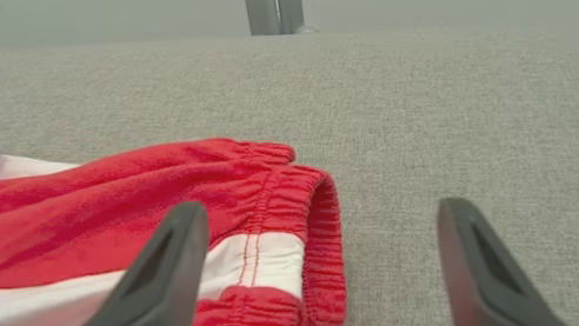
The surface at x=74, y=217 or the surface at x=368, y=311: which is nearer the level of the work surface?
surface at x=368, y=311
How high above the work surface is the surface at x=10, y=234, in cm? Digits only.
5.2
